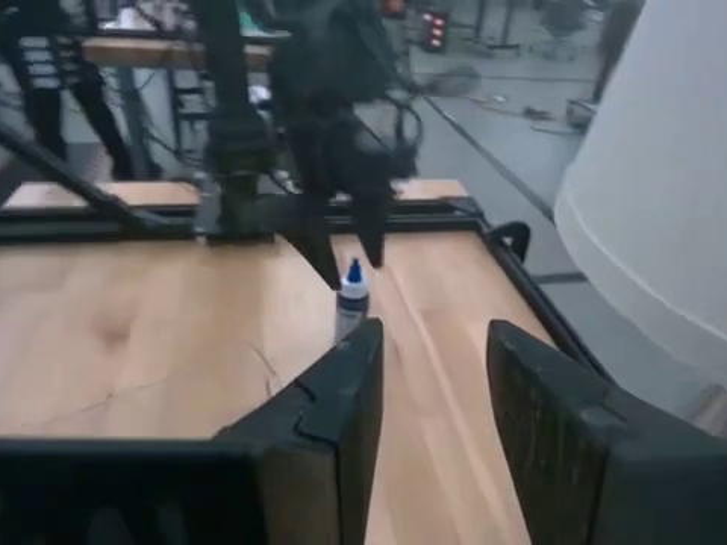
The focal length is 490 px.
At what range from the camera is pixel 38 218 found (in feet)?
2.271

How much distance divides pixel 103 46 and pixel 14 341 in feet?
5.029

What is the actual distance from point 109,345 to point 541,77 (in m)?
5.350

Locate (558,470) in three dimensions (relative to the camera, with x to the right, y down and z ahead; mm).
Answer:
(29, 30, 72)

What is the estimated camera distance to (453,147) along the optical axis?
12.531ft

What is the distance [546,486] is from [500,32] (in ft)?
19.714

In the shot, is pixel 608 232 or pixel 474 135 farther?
pixel 474 135

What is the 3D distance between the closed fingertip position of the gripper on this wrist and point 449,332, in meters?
0.490

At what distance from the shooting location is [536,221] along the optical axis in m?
2.879

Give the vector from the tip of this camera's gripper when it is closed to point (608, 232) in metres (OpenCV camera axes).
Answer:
(0.081, -0.034, 0.079)

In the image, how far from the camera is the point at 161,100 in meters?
2.836

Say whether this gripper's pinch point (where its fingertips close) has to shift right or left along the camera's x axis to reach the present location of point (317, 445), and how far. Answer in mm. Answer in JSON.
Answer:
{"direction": "left", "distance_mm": 20}

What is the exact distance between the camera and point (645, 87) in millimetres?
178

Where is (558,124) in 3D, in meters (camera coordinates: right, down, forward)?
(1.818, -1.377, 4.484)

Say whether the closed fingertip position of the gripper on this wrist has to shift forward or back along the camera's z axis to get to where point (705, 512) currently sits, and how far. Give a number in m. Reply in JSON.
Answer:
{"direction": "back", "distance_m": 0.064}

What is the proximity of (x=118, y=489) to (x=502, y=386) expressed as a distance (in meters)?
0.074

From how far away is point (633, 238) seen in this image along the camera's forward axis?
0.571ft

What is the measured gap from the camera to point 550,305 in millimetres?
622

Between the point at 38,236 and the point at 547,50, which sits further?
the point at 547,50

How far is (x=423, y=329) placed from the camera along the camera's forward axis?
0.587m

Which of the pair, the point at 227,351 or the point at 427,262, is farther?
the point at 427,262

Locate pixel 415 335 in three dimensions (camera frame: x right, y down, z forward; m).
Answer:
(0.062, 0.074, 0.579)

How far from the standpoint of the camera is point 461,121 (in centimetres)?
433.6

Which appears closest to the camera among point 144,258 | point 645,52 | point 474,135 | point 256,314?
point 645,52

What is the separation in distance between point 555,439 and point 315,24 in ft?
1.194

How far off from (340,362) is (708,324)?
0.433 feet

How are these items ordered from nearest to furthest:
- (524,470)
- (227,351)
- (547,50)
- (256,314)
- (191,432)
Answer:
(524,470) < (191,432) < (227,351) < (256,314) < (547,50)
